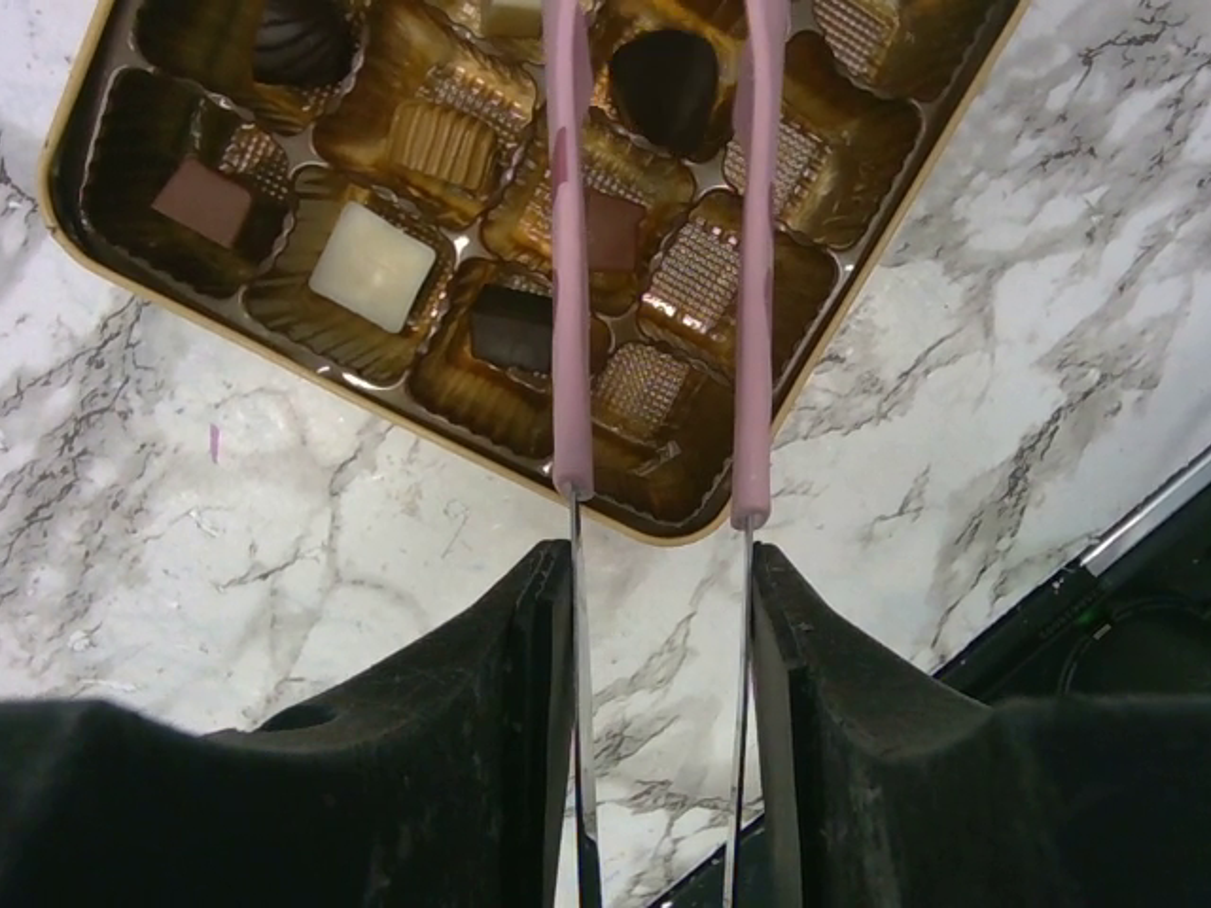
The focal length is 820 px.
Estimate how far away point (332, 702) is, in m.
0.079
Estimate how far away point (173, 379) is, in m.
0.250
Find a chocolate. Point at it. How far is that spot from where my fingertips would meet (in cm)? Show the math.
Where the fingertips would meet: at (664, 563), depth ≈ 14.9 cm
Chocolate: at (301, 36), depth ≈ 20.6 cm
Ahead = object depth - fingertip depth = 20.6 - 14.9 = 5.7 cm
Right of the fingertips ≈ -9.4 cm
Down from the fingertips ≈ -12.6 cm
Straight-line distance = √(ahead² + right² + down²) = √(5.7² + (-9.4)² + (-12.6)²) = 16.7 cm
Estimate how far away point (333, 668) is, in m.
0.279
